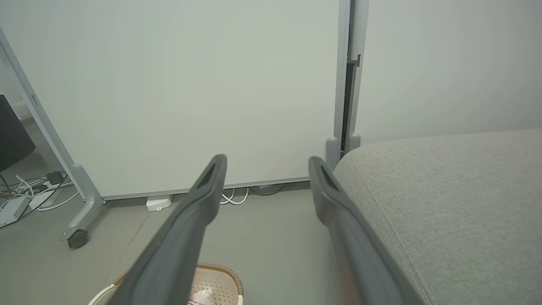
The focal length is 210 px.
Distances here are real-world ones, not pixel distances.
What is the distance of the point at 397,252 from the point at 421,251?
26mm

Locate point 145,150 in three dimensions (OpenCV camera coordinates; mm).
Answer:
(-431, -3, 721)

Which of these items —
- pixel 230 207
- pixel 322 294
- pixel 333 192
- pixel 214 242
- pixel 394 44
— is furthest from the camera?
pixel 230 207

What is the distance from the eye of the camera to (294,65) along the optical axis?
59.8 centimetres

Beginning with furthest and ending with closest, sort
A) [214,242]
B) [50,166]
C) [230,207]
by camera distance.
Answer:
[50,166]
[230,207]
[214,242]

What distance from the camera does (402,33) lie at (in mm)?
560

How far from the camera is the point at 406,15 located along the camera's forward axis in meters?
0.537

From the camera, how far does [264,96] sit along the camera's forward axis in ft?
2.100

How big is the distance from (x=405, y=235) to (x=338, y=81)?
19.25 inches

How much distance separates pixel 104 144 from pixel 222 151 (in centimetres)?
40.7

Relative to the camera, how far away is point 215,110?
2.154 ft

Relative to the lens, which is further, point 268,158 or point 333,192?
point 268,158

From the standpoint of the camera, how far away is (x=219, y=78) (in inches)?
24.01

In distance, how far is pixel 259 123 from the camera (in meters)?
0.682

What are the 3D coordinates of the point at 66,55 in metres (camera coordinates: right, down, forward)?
(-0.580, -0.274, 0.563)

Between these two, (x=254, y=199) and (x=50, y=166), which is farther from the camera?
(x=50, y=166)

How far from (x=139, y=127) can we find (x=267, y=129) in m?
0.424

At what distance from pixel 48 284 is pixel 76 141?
455 millimetres

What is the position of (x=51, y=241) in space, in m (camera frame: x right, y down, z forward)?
(-0.814, 0.339, 0.730)

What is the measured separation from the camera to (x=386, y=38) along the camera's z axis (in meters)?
0.568

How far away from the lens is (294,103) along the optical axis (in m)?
0.654

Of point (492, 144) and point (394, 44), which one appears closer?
point (492, 144)

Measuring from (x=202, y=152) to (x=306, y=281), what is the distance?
0.514 meters
